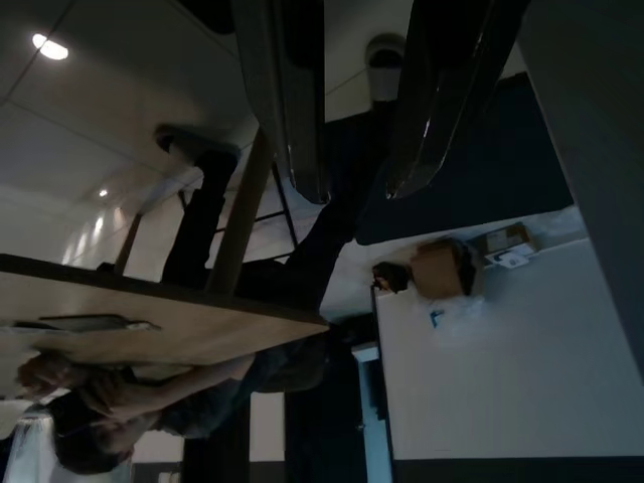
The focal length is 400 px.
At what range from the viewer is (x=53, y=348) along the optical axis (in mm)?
644

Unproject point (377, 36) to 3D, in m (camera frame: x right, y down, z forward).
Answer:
(0.122, -0.498, 0.956)

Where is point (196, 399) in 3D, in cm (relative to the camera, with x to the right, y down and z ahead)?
(-32.9, 38.9, 102.3)

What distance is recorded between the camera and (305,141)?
7.7cm

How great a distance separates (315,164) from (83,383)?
0.91m

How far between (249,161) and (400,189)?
668 millimetres

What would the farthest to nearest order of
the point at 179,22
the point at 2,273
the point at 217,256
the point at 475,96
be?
the point at 179,22 → the point at 217,256 → the point at 2,273 → the point at 475,96

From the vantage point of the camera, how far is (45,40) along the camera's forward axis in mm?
910

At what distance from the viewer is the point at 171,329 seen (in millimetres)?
583

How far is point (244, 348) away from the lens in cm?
77.0

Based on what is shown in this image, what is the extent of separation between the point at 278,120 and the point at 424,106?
26 millimetres

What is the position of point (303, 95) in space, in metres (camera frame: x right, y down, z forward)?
(-0.004, -0.025, 0.068)

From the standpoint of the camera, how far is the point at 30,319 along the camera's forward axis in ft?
1.61

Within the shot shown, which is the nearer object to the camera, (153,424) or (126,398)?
(126,398)

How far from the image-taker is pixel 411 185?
3.73 inches

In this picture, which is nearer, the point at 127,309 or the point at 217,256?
the point at 127,309

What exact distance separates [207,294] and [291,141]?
1.467 feet

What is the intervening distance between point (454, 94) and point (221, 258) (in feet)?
2.03

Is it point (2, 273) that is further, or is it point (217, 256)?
point (217, 256)

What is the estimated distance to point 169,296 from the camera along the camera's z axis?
1.492 ft

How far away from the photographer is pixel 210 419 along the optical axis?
1034mm

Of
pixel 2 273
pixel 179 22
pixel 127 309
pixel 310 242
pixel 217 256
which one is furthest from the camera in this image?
pixel 310 242
